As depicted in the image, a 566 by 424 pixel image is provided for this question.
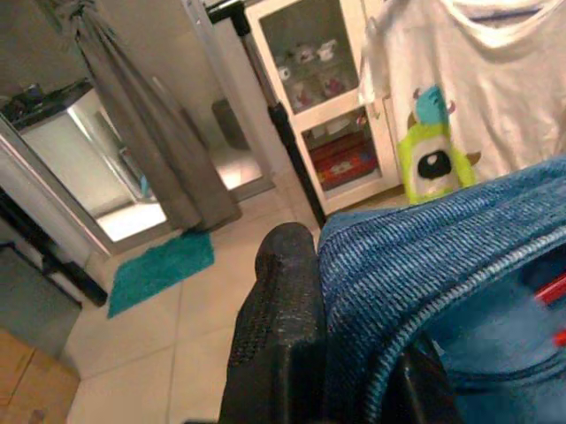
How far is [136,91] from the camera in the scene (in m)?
1.192

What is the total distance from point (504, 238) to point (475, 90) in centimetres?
64.3

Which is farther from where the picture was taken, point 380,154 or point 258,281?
point 380,154

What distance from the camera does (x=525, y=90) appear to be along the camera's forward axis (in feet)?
1.857

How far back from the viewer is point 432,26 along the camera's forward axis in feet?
1.924

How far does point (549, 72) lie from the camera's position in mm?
536

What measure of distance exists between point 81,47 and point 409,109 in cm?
101.8

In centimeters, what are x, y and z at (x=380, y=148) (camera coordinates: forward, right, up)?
(121.8, 31.3, 21.3)

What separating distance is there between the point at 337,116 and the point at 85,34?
820mm

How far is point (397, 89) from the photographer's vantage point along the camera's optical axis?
686mm

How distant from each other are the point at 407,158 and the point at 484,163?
0.148m

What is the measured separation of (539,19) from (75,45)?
1216 mm

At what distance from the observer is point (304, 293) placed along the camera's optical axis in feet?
0.197

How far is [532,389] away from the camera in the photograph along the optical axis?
0.097 m

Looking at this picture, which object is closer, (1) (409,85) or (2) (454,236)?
(2) (454,236)

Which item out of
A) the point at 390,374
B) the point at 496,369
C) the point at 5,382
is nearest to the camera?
the point at 390,374

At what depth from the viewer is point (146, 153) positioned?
129.1 cm

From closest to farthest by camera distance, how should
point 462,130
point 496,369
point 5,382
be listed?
point 496,369 < point 462,130 < point 5,382

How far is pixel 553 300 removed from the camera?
0.334 ft

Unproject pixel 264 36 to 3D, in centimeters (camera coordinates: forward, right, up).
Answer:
(99.8, -6.4, 48.7)

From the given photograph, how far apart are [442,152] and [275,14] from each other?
0.587m

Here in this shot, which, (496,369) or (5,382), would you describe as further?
(5,382)

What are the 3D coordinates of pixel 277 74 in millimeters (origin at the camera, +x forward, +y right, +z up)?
(1048, -31, 400)
